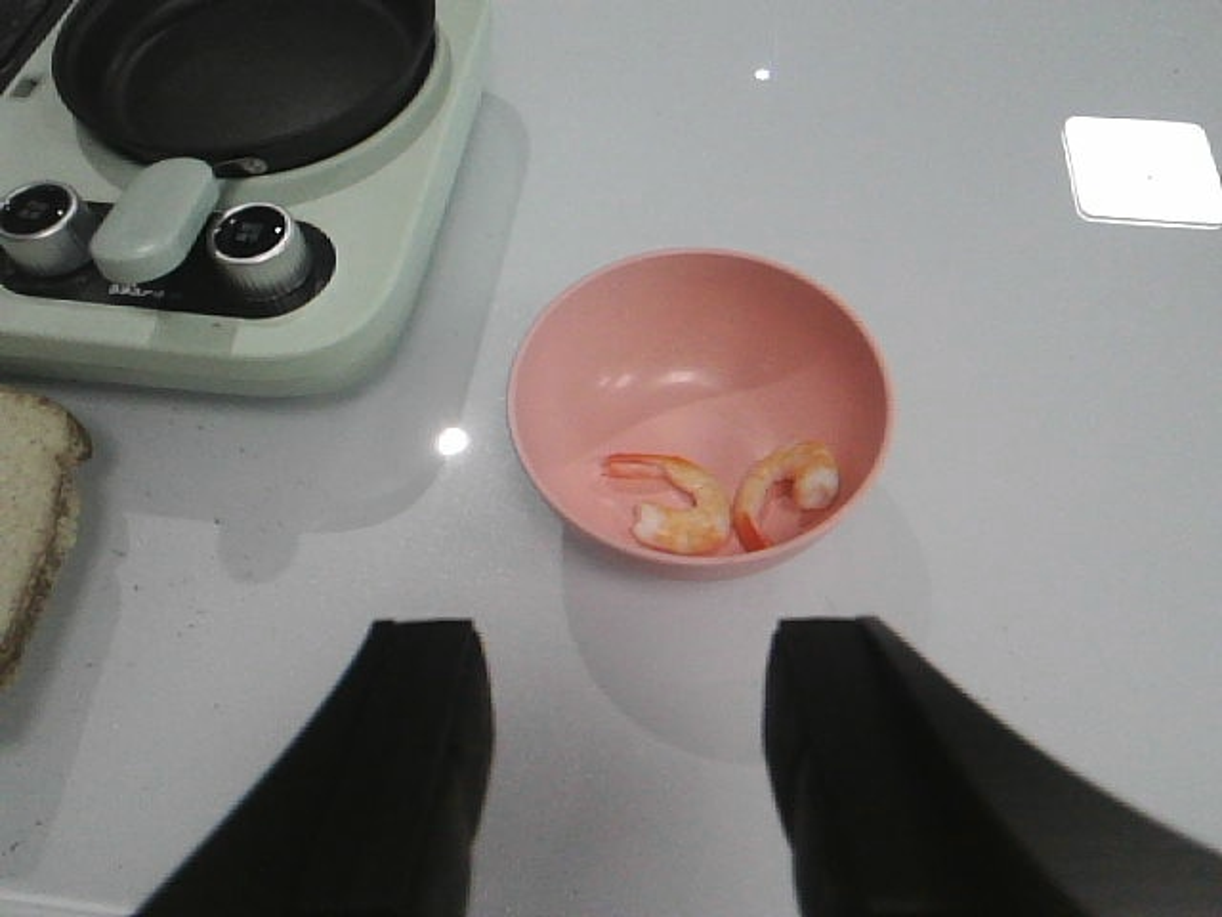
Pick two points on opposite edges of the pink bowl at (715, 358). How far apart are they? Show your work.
Real span ~ 13.0 cm
Edge pixels: (527, 336), (870, 479)
Apparent span = sqrt((870 - 527)**2 + (479 - 336)**2) = 372 px
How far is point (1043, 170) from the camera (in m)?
0.457
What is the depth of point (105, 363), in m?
0.361
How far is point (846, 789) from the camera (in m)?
0.085
